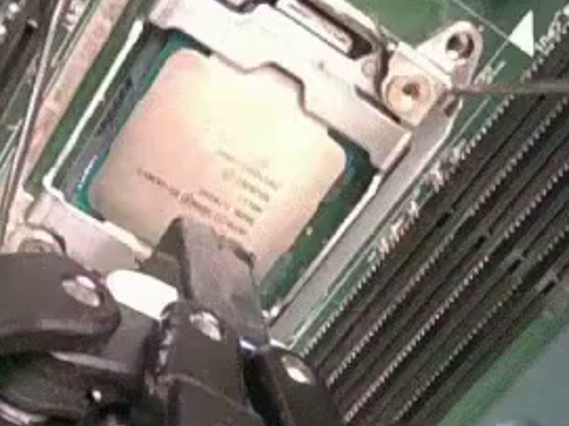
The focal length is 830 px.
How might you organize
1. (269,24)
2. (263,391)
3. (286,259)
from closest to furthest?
1. (263,391)
2. (269,24)
3. (286,259)

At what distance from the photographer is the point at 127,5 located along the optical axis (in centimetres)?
16.9

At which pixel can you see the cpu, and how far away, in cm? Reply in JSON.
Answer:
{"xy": [232, 162], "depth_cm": 17.6}

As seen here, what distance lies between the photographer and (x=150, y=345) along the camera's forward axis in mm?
116

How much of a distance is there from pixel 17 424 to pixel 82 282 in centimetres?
2.1

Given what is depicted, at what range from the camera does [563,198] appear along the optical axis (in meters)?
0.20

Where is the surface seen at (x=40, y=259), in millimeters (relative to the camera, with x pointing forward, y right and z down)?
(110, -33, 6)

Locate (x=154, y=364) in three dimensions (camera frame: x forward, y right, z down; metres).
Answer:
(0.107, -0.017, 0.020)

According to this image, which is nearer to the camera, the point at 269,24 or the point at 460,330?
the point at 269,24

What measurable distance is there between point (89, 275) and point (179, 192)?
0.06 meters

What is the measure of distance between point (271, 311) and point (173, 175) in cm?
4.2

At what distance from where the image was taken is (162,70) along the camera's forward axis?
16.8 cm

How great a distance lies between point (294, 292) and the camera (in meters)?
0.20

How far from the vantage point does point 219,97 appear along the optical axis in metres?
0.17

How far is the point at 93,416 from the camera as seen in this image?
10.8 cm

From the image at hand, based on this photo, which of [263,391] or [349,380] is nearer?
[263,391]

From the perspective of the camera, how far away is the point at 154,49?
171mm

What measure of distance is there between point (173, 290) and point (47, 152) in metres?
0.06
